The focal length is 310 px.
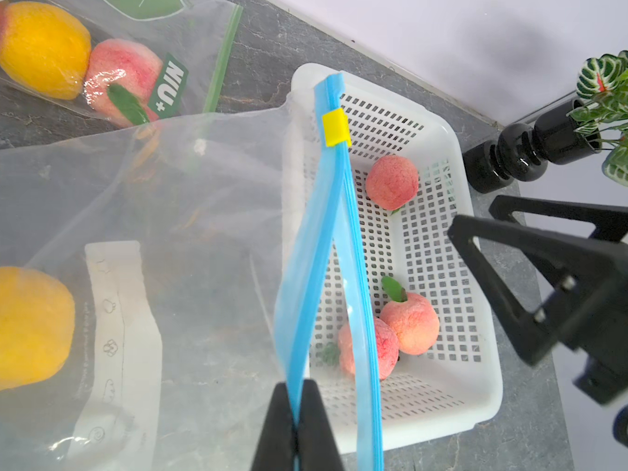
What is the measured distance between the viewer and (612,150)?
0.478 meters

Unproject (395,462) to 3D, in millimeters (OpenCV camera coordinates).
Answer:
(96, 259, 402)

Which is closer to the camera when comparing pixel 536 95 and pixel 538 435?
pixel 538 435

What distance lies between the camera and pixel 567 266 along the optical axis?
0.156m

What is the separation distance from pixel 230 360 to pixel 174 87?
0.261 m

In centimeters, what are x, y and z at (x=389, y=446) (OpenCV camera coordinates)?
(6.2, 16.7, 27.8)

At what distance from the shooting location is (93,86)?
25.7 centimetres

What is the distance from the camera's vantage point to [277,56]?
451mm

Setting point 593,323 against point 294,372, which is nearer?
point 294,372

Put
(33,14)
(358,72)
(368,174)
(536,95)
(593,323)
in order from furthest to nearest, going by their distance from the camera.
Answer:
(536,95)
(358,72)
(368,174)
(33,14)
(593,323)

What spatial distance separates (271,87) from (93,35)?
220 millimetres

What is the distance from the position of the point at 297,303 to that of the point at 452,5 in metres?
0.626

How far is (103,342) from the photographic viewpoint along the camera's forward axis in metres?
0.261

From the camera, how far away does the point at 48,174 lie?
26.7 cm

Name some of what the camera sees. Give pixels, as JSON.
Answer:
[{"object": "yellow slider", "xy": [336, 127]}, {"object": "clear zip-top bag", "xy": [199, 236]}]

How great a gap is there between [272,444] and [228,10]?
49.2cm

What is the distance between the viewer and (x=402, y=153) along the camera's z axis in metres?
0.470

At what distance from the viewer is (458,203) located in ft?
1.362
